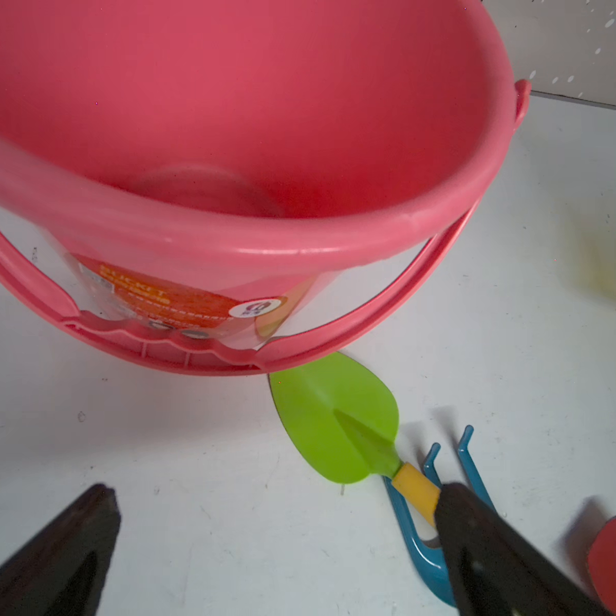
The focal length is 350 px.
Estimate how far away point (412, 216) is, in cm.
8.4
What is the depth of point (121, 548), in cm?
18.8
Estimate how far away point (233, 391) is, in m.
0.23
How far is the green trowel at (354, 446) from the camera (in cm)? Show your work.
Physical span ≈ 6.7 cm
Endpoints: (312, 467), (398, 425)
Span in the image = sqrt((398 - 312)^2 + (467 - 425)^2) = 96 px
Distance from the camera = focal length * physical span / span in the image = 350 * 6.7 / 96 = 24.4 cm
